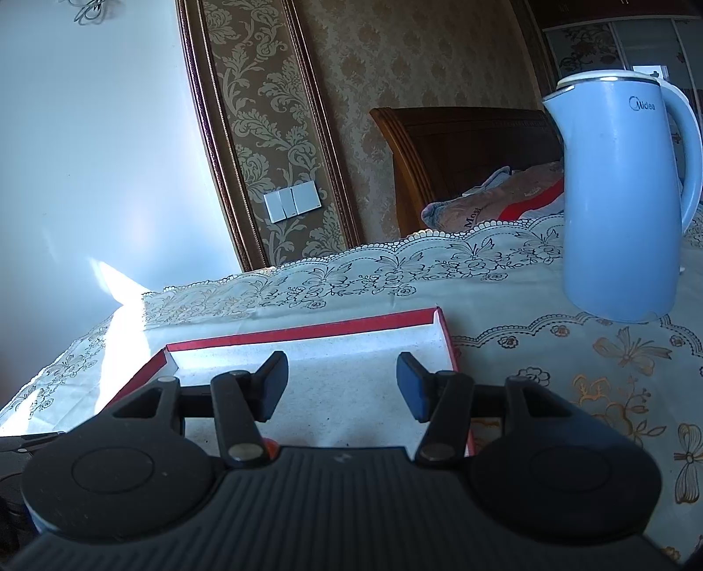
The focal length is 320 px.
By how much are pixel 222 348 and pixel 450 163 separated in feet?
3.909

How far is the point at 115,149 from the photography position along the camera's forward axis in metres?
0.709

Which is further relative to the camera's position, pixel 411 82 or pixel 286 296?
pixel 411 82

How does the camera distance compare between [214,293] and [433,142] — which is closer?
[214,293]

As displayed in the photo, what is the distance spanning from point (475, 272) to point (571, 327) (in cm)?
17.9

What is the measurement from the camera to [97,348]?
0.473 meters

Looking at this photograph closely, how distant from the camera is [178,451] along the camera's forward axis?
52 millimetres

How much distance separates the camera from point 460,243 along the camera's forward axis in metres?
0.514

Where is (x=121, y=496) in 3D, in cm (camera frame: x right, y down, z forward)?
(-3.7, 3.7, 3.6)

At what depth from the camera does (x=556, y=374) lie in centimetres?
20.1

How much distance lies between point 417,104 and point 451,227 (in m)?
0.647

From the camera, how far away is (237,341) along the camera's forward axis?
32.6 centimetres

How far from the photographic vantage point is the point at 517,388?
75 mm

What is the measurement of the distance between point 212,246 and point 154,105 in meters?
0.468

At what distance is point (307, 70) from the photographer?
2.977 feet

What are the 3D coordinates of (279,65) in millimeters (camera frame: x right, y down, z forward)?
(-195, -668, 858)
